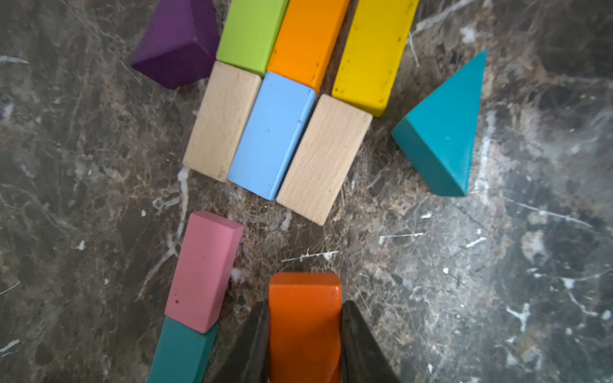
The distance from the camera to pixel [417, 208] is 119 millimeters.
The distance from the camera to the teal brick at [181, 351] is 127 millimeters.
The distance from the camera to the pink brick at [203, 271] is 124 millimeters.
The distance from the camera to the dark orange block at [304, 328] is 82 millimeters.
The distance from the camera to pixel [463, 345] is 115 millimeters.
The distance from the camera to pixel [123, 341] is 149 millimeters.
